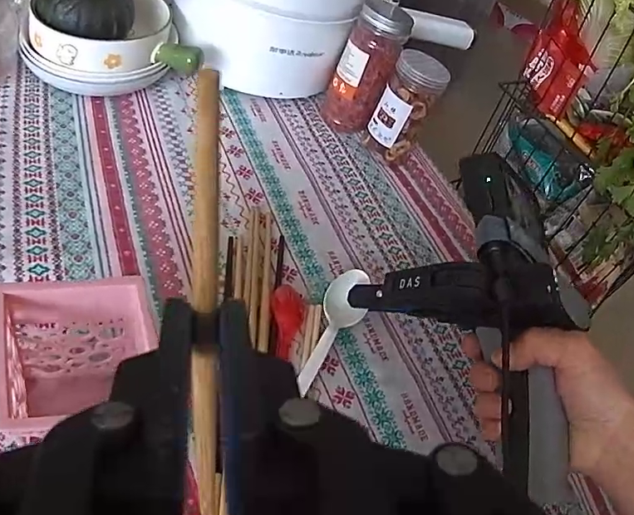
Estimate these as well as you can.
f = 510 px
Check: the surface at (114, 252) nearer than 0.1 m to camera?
No
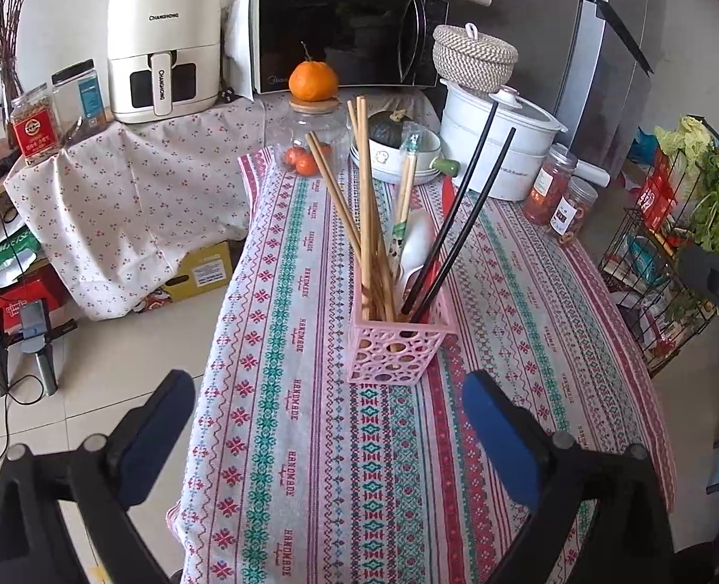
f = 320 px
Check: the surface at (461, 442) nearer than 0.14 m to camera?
No
